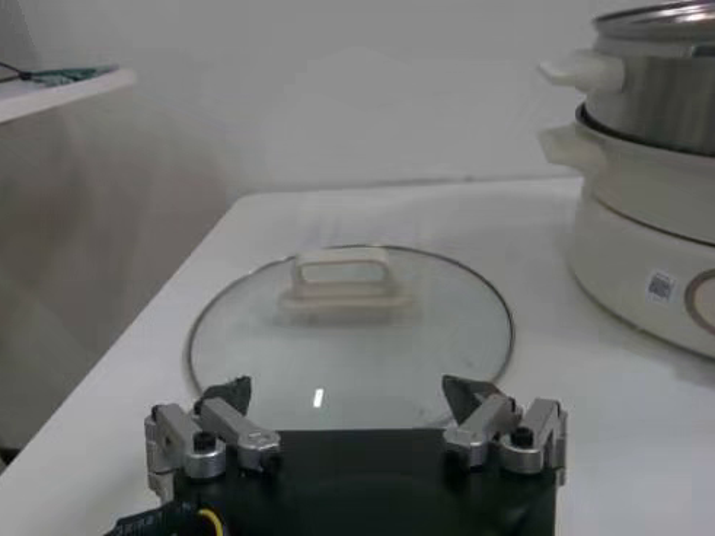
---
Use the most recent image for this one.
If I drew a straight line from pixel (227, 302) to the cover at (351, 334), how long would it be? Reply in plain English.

Straight-line distance, pixel (227, 302) to the cover at (351, 334): 5.6 in.

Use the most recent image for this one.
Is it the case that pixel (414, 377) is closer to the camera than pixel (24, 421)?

yes

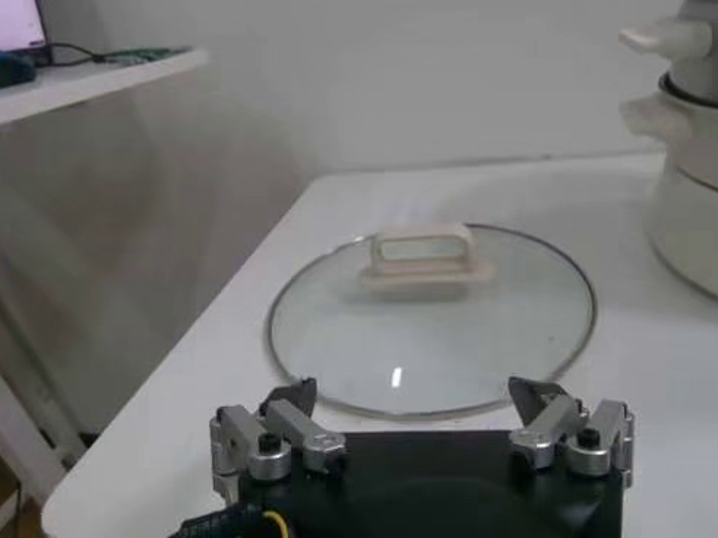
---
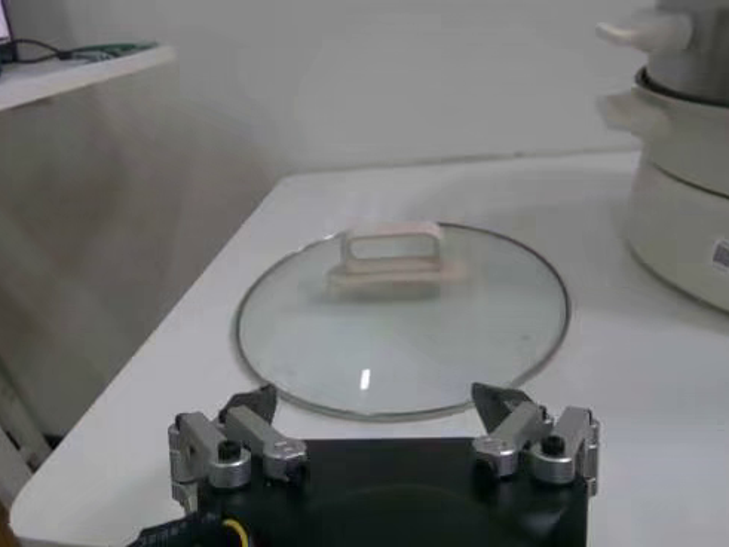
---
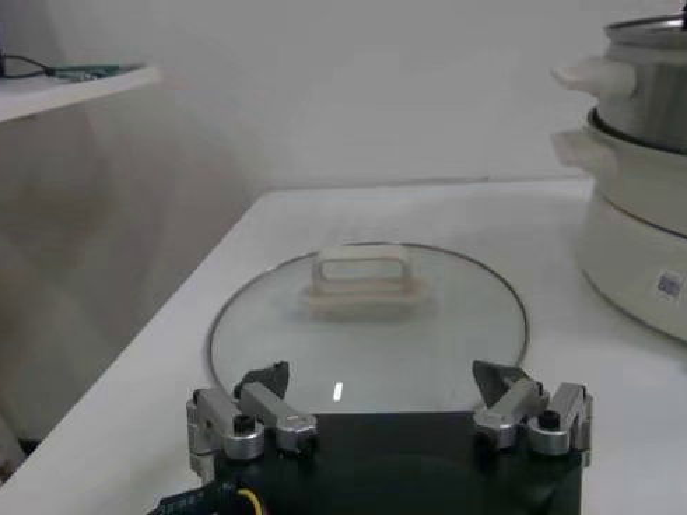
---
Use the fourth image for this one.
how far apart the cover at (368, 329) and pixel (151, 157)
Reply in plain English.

The distance from the cover at (368, 329) to pixel (151, 157) is 22.5 in.

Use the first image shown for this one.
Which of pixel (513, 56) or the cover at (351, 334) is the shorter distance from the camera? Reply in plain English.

Out of pixel (513, 56) and the cover at (351, 334), closest to the camera is the cover at (351, 334).

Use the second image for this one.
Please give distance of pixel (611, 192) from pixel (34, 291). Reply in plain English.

A straight line from pixel (611, 192) to pixel (34, 291) would be 45.5 in long.

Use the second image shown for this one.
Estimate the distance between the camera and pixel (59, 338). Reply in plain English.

Looking through the camera, pixel (59, 338) is about 45.7 in away.

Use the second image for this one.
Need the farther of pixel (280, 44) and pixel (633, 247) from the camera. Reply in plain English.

Of pixel (280, 44) and pixel (633, 247), the more remote from the camera is pixel (280, 44).

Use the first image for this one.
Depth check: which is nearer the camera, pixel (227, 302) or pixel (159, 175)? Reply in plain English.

From the camera's viewpoint, the closer of pixel (227, 302) and pixel (159, 175) is pixel (227, 302).

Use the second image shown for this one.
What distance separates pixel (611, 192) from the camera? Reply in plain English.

The image puts pixel (611, 192) at a depth of 22.1 in.

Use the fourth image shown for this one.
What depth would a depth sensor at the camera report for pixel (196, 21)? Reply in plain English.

The camera is separated from pixel (196, 21) by 26.9 in.

